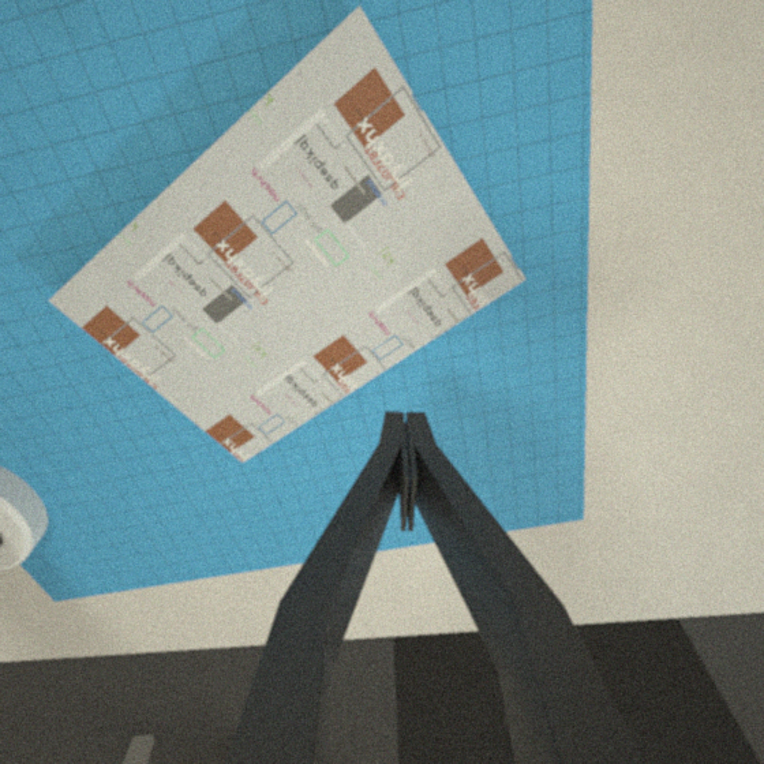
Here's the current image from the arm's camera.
Operator: Is the gripper going to be short of the book even after moving 210 millimetres in the direction it points? Return a boolean.
Robot: False
Operator: pointing at the book: required horizontal and vertical move
Answer in a sentence.
Robot: The alignment correction needed for the book in the gripper's frame is 44 millimetres left and 35 millimetres up.
Operator: How big a vertical shift, in the gripper's frame, aims the gripper at point x=119, y=130? Answer in a sentence.
Robot: From the hand camera's perspective, point x=119, y=130 is offset from the gripper centerline by 83 millimetres up.
Operator: In the gripper frame, how far must I translate up or down so I'm aligned with point x=304, y=303? Answer in a sentence.
Robot: Seen from the wrist camera, point x=304, y=303 sits off the gripper axis vertically, at 11 millimetres up.
Operator: Moving forward 40 millimetres along where it's aimed, does the hand stay short of point x=119, y=130? Return a boolean.
Robot: True
Operator: Tell me whether the jaws would still fall short of point x=714, y=311 once pushed 50 millimetres along their axis. Return a boolean.
Robot: True
